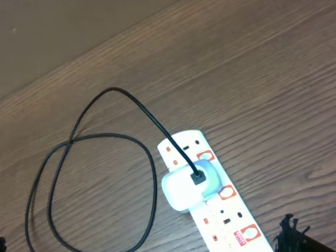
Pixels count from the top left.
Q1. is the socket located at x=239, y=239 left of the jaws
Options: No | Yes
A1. No

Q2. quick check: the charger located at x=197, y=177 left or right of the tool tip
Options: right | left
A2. right

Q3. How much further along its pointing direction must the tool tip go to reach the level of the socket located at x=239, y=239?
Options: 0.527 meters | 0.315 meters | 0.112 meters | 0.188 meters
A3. 0.188 meters

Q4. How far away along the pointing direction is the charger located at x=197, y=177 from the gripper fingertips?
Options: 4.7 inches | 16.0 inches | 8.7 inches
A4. 8.7 inches

